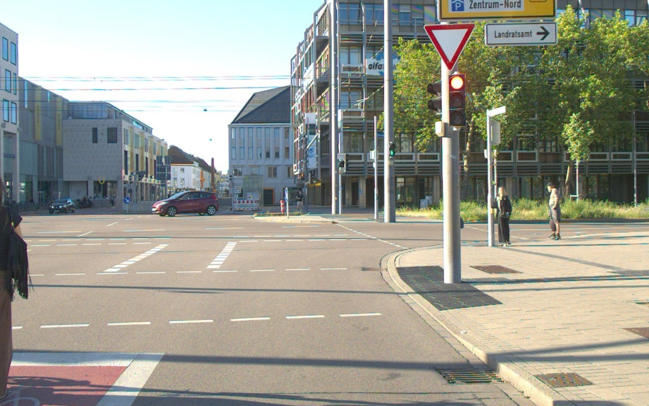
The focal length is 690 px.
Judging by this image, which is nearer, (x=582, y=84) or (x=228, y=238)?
(x=228, y=238)

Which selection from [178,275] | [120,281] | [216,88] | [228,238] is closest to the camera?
[120,281]

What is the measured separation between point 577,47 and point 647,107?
9242 mm

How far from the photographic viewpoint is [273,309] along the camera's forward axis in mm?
8904

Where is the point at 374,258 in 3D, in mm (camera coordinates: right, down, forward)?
(1110, 1176, 15423)

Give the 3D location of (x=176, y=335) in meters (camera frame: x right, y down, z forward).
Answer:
(-1.56, 1.33, 7.21)

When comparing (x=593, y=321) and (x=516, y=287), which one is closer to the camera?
(x=593, y=321)

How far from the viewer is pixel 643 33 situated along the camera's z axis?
58230 mm

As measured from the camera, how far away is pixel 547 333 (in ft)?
23.9

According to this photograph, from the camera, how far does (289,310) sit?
8.74 m

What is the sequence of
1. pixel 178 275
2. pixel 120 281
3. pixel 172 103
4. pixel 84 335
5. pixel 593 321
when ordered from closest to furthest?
1. pixel 84 335
2. pixel 593 321
3. pixel 120 281
4. pixel 178 275
5. pixel 172 103

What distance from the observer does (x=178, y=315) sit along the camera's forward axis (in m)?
8.32

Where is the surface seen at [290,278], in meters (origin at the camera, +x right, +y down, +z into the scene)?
(-0.58, 1.25, 11.88)

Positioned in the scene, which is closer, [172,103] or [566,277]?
[566,277]

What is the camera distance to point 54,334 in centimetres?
717

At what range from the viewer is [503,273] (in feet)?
40.8

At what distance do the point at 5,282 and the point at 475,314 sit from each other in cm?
554

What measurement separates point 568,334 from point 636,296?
264 centimetres

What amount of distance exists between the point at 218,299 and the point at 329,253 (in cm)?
731

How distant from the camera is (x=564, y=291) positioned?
390 inches

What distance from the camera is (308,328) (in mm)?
7634

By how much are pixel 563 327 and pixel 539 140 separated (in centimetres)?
6427

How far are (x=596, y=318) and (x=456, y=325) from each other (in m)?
1.58
